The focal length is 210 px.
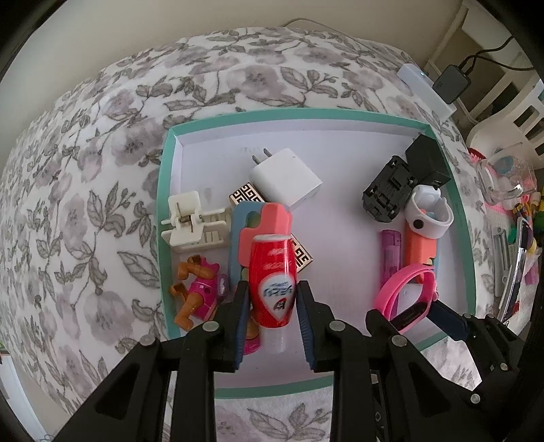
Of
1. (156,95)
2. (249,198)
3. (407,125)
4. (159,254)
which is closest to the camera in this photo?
(159,254)

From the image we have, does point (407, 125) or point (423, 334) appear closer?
point (423, 334)

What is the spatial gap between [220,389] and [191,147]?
22.2 cm

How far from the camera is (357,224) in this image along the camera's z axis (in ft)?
0.577

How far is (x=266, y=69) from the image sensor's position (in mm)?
212

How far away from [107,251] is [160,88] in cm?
22.6

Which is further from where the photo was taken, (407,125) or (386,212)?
(407,125)

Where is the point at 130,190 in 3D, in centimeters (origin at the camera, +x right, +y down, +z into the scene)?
(-14.8, -4.5, 18.2)

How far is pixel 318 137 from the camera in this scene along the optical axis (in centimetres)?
19.3

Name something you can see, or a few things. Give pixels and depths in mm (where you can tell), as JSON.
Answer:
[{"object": "teal-rimmed tray", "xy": [461, 217]}, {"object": "red tube", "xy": [272, 277], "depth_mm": 110}, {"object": "coral-and-blue block", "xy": [269, 217], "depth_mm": 131}]

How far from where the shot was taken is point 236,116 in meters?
0.167

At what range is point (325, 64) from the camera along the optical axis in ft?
0.739

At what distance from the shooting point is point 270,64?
0.722ft

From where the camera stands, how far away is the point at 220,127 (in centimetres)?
17.6

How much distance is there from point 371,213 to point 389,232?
0.098ft

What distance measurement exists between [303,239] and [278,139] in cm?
10.1

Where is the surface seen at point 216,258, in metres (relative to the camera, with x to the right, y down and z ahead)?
(-0.045, 0.020, 0.166)

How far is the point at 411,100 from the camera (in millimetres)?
221
